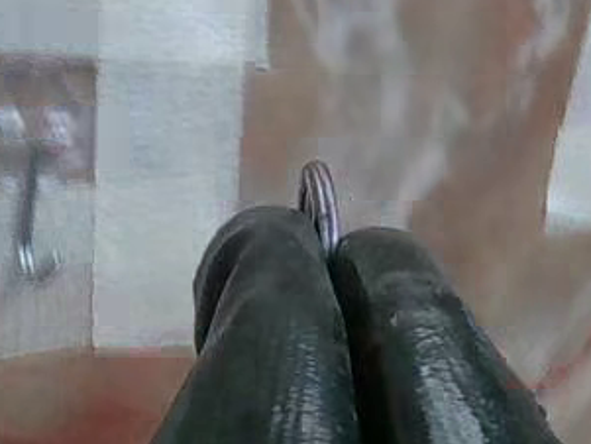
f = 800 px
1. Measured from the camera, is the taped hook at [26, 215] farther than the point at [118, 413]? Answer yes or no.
no
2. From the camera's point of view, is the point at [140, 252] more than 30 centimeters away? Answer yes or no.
no
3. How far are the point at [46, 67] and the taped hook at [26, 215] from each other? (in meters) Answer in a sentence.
Measured in 3D, the distance from the point at [46, 67] to the taped hook at [26, 215] is 0.026 meters.
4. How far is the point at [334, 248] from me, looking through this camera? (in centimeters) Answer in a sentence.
In camera coordinates, the point at [334, 248] has a depth of 9.8 centimeters.
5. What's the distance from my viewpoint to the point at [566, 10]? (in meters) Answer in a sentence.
The distance from the camera to the point at [566, 10] is 0.225 meters.
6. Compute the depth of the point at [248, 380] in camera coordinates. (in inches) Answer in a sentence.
The camera is separated from the point at [248, 380] by 2.4 inches.
